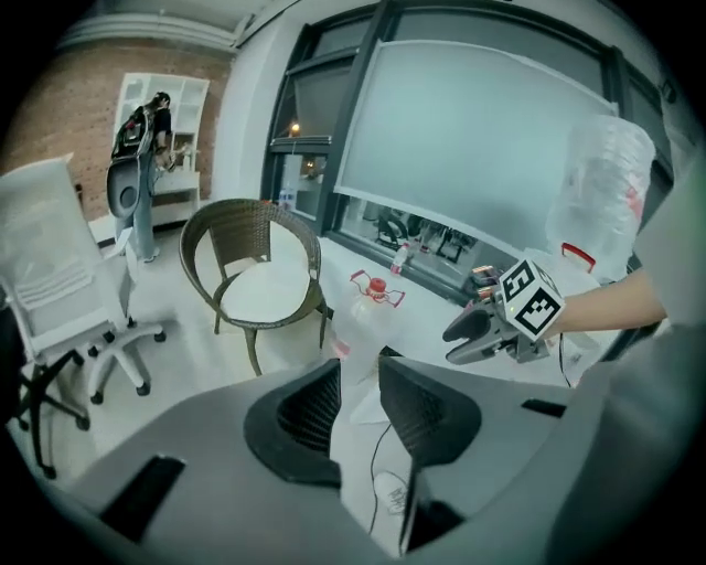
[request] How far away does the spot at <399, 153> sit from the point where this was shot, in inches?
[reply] 34.1 inches
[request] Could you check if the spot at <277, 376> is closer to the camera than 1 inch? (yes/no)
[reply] No
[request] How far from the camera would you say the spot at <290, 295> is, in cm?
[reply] 59.5 centimetres
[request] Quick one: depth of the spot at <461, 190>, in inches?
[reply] 30.2 inches
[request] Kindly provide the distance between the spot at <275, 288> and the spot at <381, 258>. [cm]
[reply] 72.0 centimetres
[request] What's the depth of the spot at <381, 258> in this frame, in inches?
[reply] 43.8 inches
